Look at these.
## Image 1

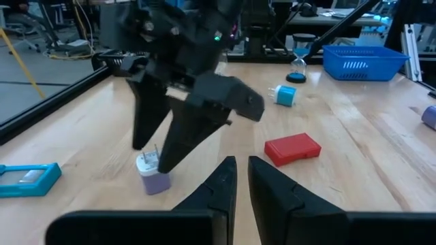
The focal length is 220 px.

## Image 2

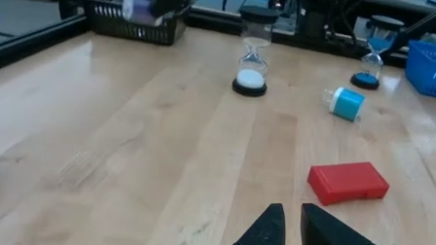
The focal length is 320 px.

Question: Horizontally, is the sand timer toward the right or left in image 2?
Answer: Right

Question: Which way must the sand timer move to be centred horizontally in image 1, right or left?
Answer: Left

